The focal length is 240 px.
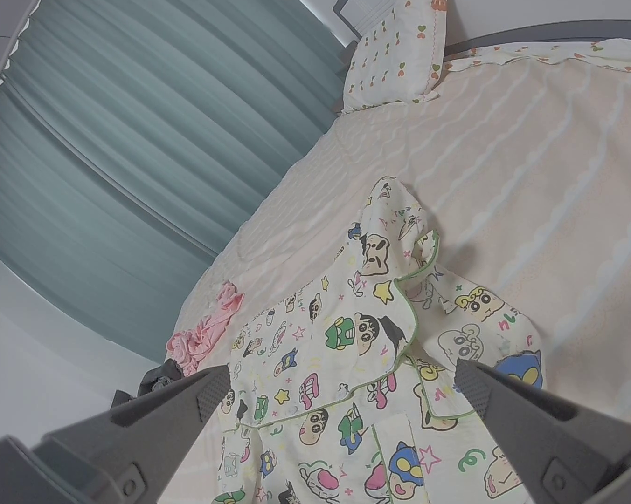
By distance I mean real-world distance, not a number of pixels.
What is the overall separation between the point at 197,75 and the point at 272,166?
75.6 centimetres

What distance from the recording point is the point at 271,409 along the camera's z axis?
1.037 feet

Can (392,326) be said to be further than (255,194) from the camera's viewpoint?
No

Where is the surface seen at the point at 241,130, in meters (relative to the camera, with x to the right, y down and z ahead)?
(-0.477, -0.759, 1.399)

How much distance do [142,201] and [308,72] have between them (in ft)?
4.666

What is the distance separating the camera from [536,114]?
0.808ft

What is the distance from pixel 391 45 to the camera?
620 mm

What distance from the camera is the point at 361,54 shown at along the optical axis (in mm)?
860

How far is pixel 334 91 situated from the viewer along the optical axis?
56.42 inches

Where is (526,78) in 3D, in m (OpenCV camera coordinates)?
(0.397, -0.335, 0.292)

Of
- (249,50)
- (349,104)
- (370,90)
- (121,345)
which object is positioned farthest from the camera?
(121,345)

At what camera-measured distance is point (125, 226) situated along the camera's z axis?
60.67 inches

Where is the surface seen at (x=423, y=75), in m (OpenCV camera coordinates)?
(0.290, -0.487, 0.529)

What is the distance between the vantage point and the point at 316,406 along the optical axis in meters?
0.279

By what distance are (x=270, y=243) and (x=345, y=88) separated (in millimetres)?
809

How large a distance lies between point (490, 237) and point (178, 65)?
5.779 feet

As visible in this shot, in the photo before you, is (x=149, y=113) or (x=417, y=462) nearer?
(x=417, y=462)

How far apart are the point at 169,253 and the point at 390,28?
1.915 meters

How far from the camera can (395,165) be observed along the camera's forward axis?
18.29 inches

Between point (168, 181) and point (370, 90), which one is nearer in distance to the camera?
point (370, 90)

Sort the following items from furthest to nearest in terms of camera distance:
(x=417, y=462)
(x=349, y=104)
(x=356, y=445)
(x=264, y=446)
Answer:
(x=349, y=104) → (x=264, y=446) → (x=356, y=445) → (x=417, y=462)

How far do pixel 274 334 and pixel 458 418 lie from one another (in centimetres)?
35.3

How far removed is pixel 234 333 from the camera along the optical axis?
1.999 feet
